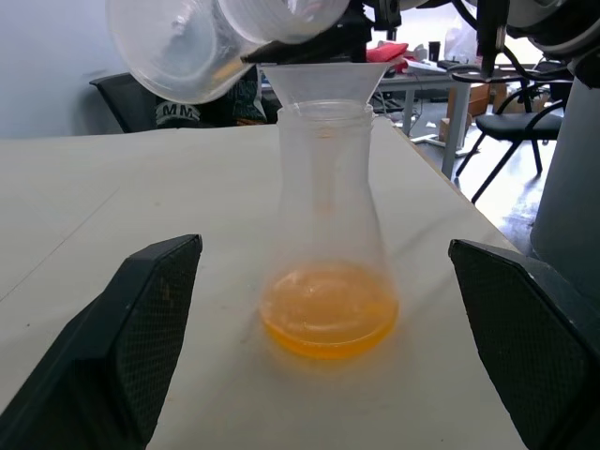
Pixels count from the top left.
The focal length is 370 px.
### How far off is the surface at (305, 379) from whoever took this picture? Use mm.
203 millimetres

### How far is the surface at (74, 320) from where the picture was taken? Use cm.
6.2 centimetres

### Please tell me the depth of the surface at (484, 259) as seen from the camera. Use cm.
8.4 centimetres

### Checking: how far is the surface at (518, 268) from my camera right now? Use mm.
74 millimetres

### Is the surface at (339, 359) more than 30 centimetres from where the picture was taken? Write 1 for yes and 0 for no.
0

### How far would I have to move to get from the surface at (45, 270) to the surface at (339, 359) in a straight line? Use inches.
10.6 inches

